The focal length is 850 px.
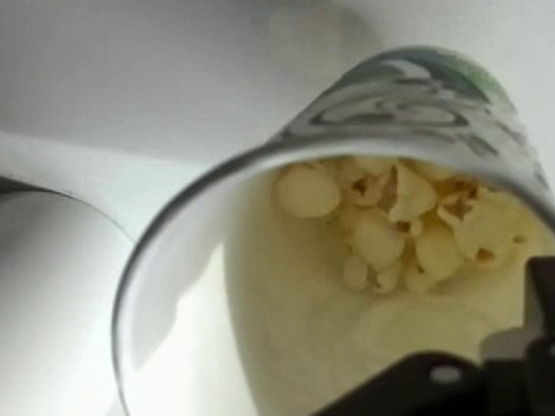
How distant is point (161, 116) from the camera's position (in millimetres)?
278

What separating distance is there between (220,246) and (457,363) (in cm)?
8.6

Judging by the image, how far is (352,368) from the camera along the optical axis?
21.1 cm

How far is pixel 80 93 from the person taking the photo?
0.281 meters

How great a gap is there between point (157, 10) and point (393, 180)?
0.301 feet

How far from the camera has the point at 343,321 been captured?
0.730ft

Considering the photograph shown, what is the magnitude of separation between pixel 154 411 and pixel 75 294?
107 mm

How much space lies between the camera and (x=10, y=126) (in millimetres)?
291

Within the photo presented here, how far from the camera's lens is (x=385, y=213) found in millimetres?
230

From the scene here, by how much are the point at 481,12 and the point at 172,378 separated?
14.0 centimetres

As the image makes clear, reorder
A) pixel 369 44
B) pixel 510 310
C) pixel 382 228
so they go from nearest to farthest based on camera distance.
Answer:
pixel 510 310 < pixel 382 228 < pixel 369 44

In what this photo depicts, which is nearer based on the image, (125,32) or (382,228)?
(382,228)

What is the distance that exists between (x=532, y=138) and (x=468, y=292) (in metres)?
0.062

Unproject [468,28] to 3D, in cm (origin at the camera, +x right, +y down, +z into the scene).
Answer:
(5.6, -5.3, 24.5)

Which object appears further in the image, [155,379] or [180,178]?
[180,178]

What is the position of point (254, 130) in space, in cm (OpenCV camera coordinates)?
(-0.6, -2.5, 27.3)

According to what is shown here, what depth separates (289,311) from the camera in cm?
21.7

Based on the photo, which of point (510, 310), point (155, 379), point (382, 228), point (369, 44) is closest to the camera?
point (155, 379)

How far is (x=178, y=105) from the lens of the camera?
0.903 feet

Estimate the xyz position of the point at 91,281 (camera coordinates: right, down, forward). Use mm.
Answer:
(-56, 23, 277)

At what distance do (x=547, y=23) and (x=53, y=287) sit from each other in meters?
0.162

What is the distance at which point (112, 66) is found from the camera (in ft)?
0.902

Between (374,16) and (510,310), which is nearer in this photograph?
(510,310)
